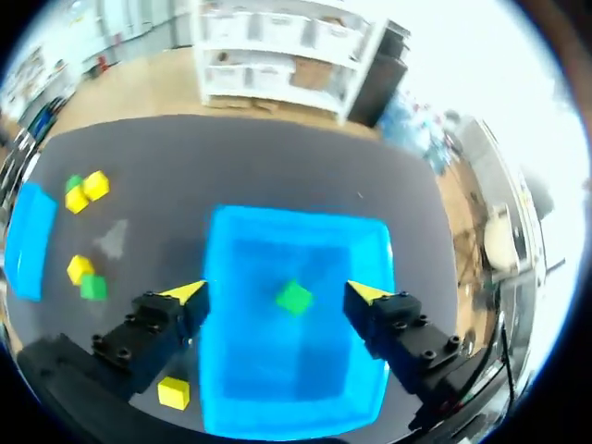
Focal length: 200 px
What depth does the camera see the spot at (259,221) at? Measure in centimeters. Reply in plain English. Close to 17.1 centimetres.
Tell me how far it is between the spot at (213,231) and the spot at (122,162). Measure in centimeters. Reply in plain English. My estimate is 26.6 centimetres.
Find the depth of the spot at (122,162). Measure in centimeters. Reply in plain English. It's about 24.7 centimetres away.
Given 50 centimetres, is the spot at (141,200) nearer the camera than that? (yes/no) yes
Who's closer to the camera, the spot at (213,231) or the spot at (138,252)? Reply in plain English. The spot at (213,231).
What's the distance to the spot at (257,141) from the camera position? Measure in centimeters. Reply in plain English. Close to 29.4 centimetres.
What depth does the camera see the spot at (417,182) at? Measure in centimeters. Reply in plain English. Depth: 31.9 centimetres.
